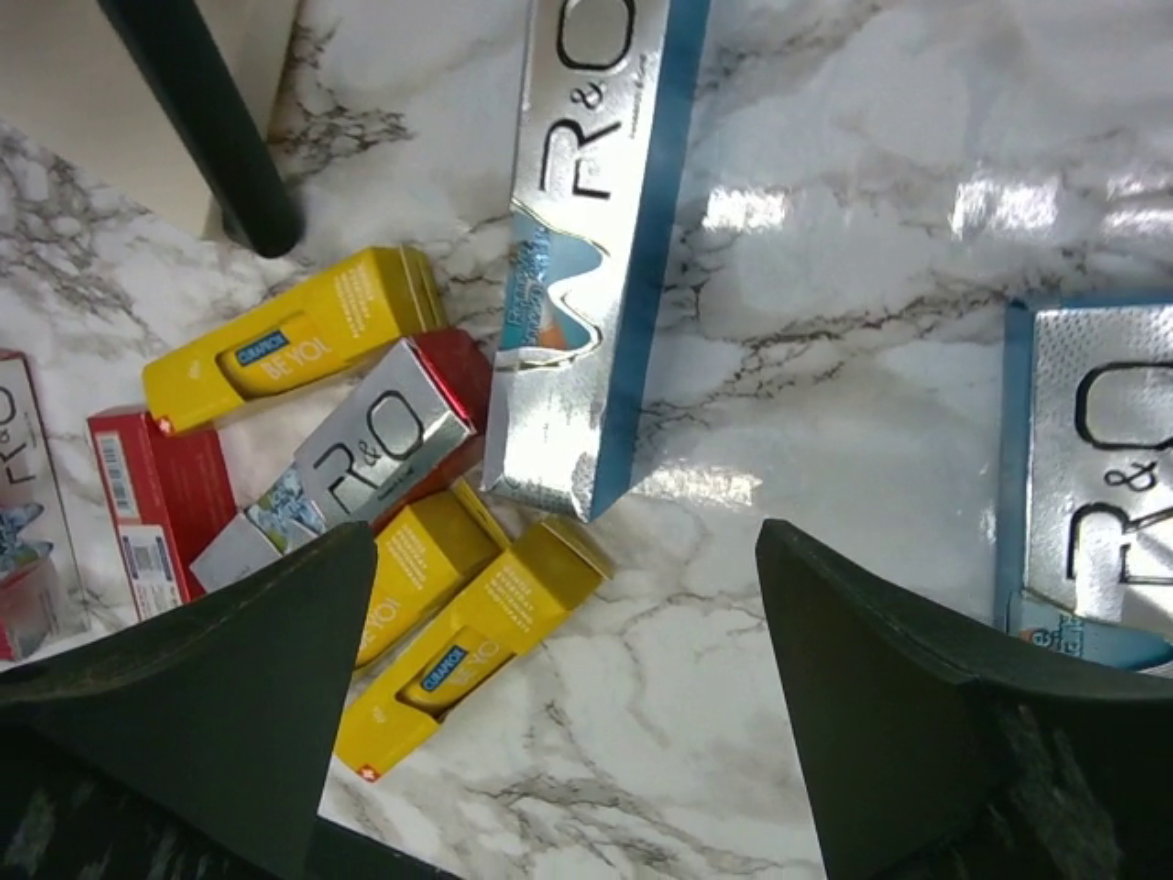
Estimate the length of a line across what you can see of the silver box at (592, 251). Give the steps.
Actual size ≈ 5.5 cm
Edge pixels: (513, 239), (666, 264)
Size in pixels = √((666 − 513)² + (264 − 239)²) = 155 px
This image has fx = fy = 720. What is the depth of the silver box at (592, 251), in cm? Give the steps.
Distance = focal length × actual size ÷ size in pixels = 720 × 5.5 ÷ 155 = 25.5 cm
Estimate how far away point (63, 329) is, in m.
0.417
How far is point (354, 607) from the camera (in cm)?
13.6
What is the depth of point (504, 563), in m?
0.281
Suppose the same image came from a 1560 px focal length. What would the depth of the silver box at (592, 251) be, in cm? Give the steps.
Distance = focal length × actual size ÷ size in pixels = 1560 × 5.5 ÷ 155 = 55.4 cm
